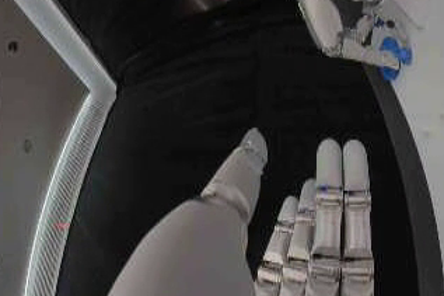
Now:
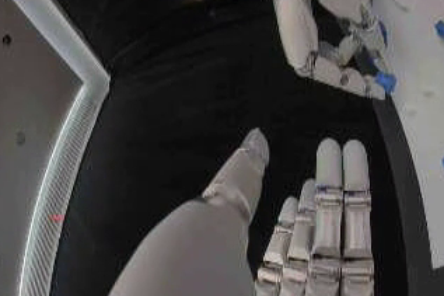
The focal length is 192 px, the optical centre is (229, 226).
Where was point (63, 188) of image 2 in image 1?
[69, 195]
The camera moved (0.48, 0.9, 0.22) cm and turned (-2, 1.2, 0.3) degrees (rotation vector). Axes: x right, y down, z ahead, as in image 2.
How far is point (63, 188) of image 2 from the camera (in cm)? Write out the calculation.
Match in image 1: (69, 195)
Lens distortion: too large to triangulate
Depth by eye ≈ 102.1 cm
